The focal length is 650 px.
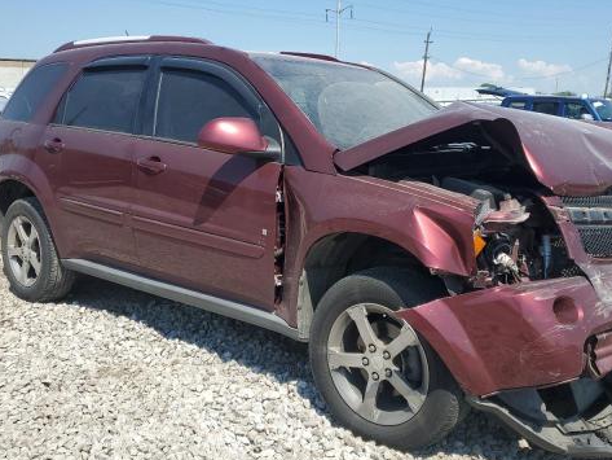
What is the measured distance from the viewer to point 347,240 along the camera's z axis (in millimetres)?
3190

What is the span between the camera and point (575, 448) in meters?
2.59

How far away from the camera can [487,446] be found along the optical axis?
3.08m

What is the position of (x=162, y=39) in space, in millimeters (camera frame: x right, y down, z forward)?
(-926, -1229, 4248)

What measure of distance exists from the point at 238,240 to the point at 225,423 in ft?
3.10

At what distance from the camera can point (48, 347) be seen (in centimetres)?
421

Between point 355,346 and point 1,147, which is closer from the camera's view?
point 355,346

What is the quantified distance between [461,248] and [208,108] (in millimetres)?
1825

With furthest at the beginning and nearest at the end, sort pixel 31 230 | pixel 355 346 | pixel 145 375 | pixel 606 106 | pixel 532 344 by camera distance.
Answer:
1. pixel 606 106
2. pixel 31 230
3. pixel 145 375
4. pixel 355 346
5. pixel 532 344

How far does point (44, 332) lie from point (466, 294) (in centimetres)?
309

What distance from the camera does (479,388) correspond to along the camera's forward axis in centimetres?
262

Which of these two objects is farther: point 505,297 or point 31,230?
point 31,230

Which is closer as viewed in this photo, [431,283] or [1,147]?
[431,283]

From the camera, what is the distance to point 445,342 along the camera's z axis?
264 cm

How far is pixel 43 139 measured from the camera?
4.76 m

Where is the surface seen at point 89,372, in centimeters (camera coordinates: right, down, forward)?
(-127, 84, 386)

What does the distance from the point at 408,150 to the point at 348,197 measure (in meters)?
0.36

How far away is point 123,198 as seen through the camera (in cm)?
413

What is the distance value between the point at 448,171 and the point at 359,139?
512 mm

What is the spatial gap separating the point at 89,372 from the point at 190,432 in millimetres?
1000

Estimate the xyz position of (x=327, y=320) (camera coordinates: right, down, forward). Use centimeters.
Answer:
(11, 44, 313)

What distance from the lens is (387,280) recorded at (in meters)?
2.92

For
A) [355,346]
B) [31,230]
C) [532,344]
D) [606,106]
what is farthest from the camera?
[606,106]
